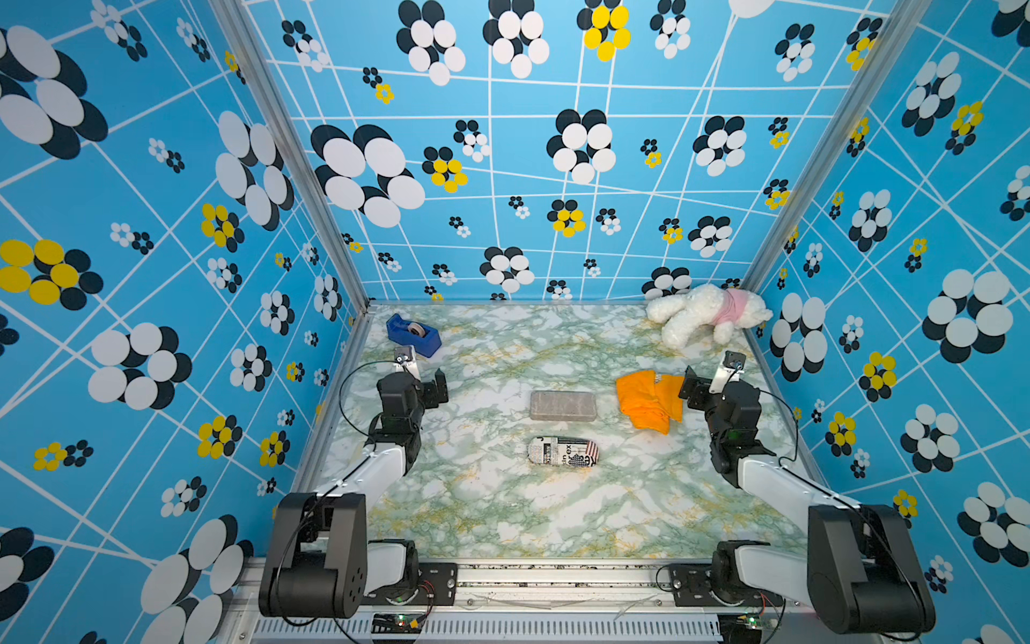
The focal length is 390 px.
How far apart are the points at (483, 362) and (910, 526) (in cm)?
93.6
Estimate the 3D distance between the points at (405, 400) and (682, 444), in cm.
65.0
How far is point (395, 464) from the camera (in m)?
0.613
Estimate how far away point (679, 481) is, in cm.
87.9
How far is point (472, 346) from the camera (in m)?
1.122
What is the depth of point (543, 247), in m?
1.125
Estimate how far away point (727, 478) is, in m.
0.666
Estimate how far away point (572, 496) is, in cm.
86.2
